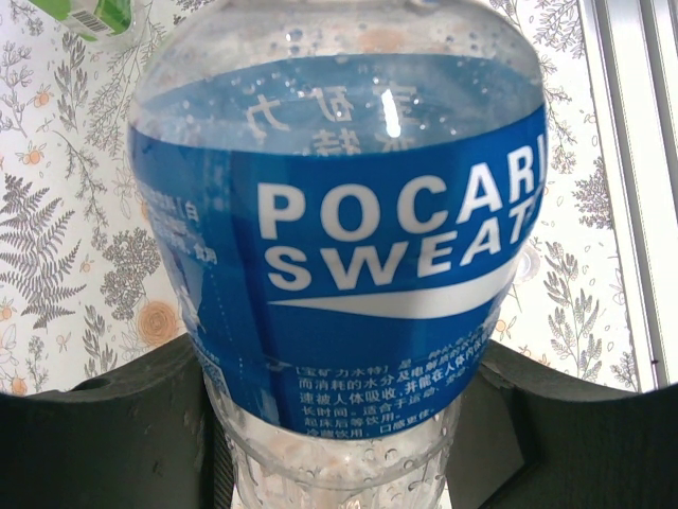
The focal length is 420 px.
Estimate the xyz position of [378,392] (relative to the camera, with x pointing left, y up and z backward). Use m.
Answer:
(-0.007, -0.022, -0.066)

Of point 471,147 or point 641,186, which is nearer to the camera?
point 471,147

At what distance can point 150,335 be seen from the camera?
37.2 centimetres

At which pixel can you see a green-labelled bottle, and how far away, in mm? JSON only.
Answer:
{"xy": [85, 16], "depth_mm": 333}

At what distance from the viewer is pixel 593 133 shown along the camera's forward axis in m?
0.31

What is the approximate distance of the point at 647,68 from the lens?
0.30m

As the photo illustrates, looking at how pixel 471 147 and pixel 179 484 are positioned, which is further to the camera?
pixel 179 484

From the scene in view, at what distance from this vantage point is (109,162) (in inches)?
15.27

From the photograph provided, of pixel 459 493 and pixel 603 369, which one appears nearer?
pixel 459 493

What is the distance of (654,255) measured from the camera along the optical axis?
0.976 ft

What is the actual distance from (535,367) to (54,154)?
18.20 inches

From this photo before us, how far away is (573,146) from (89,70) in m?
0.44

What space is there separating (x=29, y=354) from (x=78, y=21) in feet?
1.00

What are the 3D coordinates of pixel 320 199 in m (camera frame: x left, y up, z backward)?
(0.002, 0.007, -0.052)

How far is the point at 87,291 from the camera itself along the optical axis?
38.7 centimetres

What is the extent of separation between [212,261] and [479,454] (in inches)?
2.56

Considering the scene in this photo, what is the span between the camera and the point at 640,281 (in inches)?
11.76

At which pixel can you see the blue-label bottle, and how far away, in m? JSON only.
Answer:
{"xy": [350, 255], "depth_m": 0.054}

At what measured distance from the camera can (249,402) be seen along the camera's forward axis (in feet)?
0.25
